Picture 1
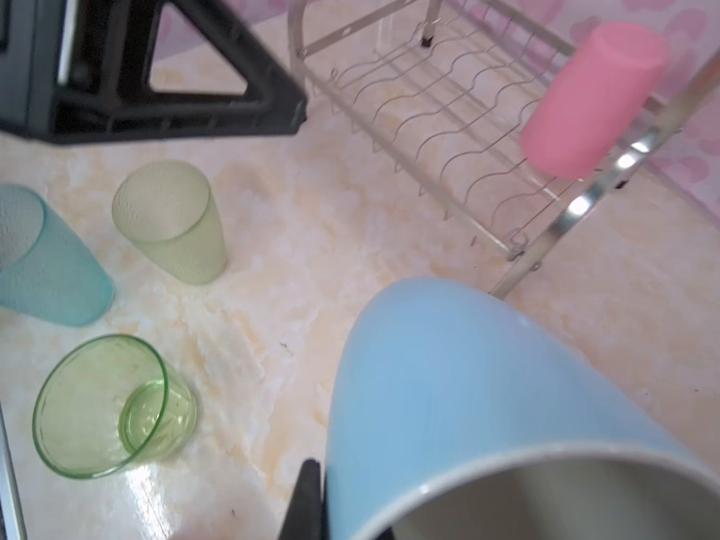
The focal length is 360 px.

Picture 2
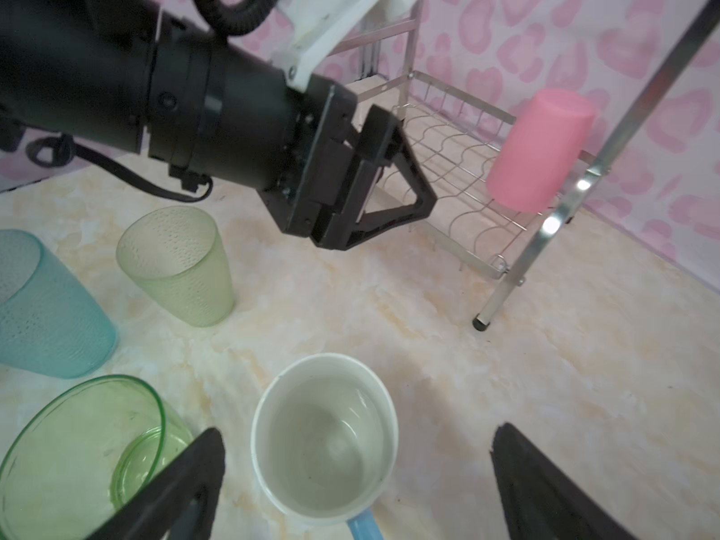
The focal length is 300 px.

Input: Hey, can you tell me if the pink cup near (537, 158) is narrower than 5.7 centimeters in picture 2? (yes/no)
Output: No.
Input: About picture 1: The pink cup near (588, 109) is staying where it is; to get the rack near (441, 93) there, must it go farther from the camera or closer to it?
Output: Closer.
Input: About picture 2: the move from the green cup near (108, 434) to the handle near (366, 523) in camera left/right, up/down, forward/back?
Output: Right: 18.9 centimeters, down: 0.8 centimeters and back: 6.9 centimeters.
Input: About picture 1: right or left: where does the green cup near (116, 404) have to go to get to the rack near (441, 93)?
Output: Right.
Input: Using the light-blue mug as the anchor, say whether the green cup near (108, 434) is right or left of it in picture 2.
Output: Left.
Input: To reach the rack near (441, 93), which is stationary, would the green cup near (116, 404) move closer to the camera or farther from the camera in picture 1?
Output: Farther.
